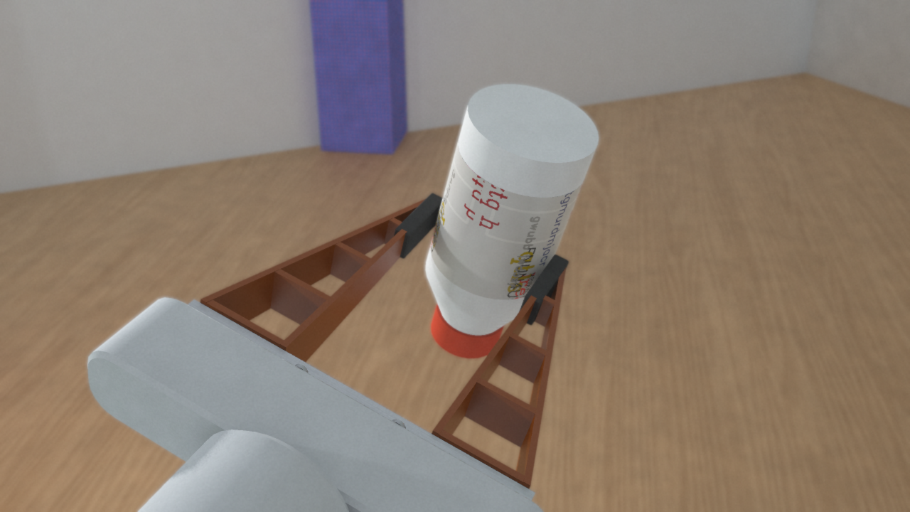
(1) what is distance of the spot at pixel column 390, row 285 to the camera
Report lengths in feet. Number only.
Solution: 6.9
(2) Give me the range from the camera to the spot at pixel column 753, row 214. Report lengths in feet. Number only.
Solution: 8.0
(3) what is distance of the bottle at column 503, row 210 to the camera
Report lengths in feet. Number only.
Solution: 1.0
